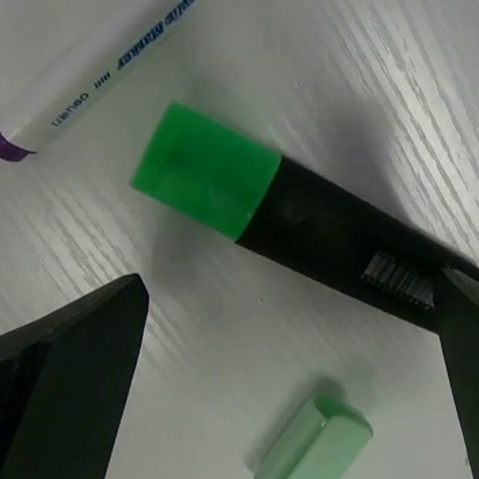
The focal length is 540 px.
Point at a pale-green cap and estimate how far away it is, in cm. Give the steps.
Pixel: (312, 452)
Endpoints: (279, 432), (339, 478)
Apparent size = sqrt((339 - 279)^2 + (478 - 432)^2) = 76 px
Real size: about 2.4 cm
Distance = focal length * real size / apparent size = 540 * 2.4 / 76 = 17.1 cm
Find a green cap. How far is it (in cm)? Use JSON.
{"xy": [206, 170], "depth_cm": 13.6}
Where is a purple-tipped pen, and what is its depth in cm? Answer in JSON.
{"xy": [144, 30], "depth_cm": 13.3}
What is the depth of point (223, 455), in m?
0.181
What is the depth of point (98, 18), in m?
0.137
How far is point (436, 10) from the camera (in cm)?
14.0
